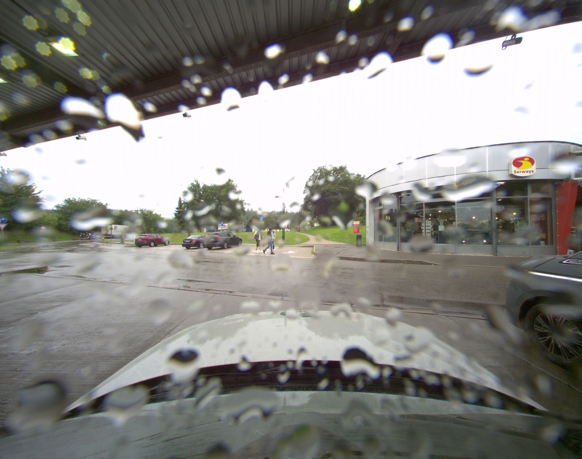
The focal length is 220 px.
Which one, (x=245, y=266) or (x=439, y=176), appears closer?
(x=245, y=266)

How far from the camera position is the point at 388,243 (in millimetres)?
14813

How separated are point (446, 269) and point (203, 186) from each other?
165 feet

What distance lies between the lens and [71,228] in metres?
53.5

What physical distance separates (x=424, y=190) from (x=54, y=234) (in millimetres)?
71410

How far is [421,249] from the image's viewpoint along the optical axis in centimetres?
1270

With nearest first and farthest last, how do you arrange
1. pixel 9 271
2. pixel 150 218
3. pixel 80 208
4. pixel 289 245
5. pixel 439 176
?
1. pixel 9 271
2. pixel 439 176
3. pixel 289 245
4. pixel 80 208
5. pixel 150 218

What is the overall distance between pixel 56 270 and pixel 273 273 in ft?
30.3

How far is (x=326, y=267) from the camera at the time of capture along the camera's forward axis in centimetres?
884

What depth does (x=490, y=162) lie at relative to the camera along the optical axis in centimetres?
1070

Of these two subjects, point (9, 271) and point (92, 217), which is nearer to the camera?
point (9, 271)

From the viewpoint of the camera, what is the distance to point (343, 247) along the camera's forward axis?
16.2 m

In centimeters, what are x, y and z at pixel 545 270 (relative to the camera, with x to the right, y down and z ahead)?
(293, 49, 255)

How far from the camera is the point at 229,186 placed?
52212mm

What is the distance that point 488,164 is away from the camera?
423 inches

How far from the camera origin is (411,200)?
1635 cm

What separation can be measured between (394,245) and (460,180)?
511 cm

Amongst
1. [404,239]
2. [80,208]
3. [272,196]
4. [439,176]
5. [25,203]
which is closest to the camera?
[439,176]

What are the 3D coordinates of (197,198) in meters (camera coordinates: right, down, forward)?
(-25.28, -7.66, 56.16)

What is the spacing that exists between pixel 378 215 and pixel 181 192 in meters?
52.4

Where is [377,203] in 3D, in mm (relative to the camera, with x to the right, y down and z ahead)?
(6430, -1917, 16954)

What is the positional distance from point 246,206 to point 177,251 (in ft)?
124

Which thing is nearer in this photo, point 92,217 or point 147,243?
point 147,243
